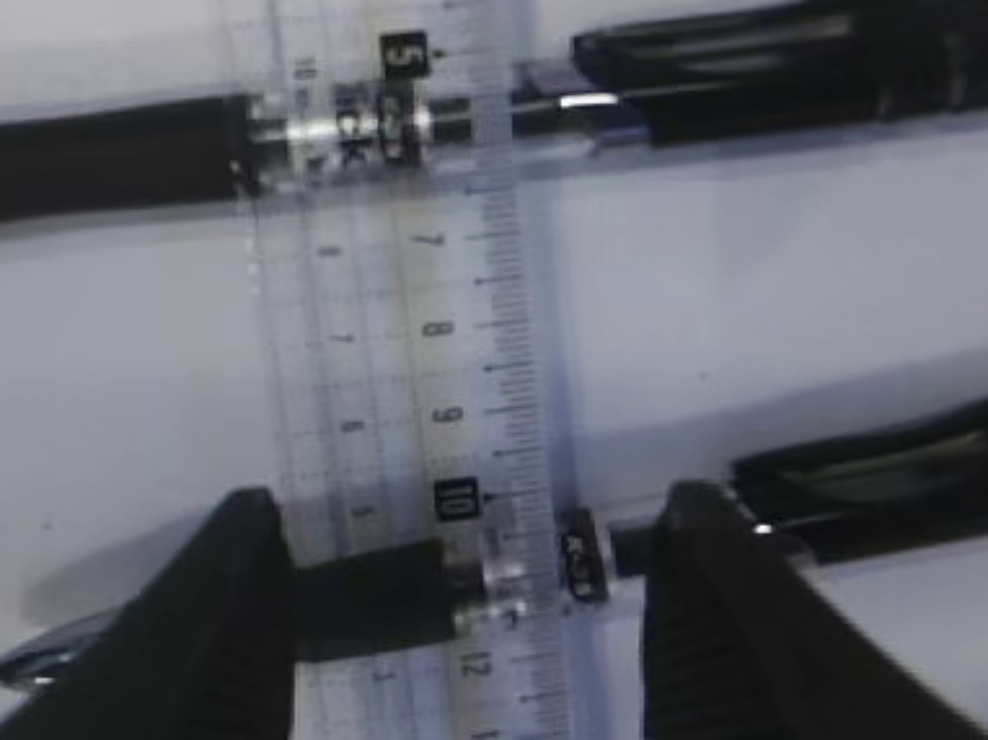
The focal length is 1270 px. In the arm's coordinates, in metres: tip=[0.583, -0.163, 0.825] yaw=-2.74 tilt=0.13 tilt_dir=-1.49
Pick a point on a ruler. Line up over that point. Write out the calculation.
Ruler: at (391, 278)
Where the gripper would land: (450, 420)
Offset right in the picture ~ -0.007 m
Offset up in the picture ~ 0.017 m
Picture right, in the arm's axes = (cos(yaw), sin(yaw)) = (cos(-2.74), sin(-2.74)) = (-0.920, -0.391)
Picture up, in the arm's axes = (-sin(yaw), cos(yaw)) = (0.391, -0.920)
Move = offset right * picture right + offset up * picture up = -0.007 * (-0.920, -0.391) + 0.017 * (0.391, -0.920) = (0.013, -0.013) m
New position = tip + move = (0.583, -0.163) + (0.013, -0.013) = (0.596, -0.176) m
Distance to move = sqrt(0.013**2 + (-0.013)**2) = 0.018 m
Lined up to begin with (within 0.02 m)? 0.018 < 0.02, so yes
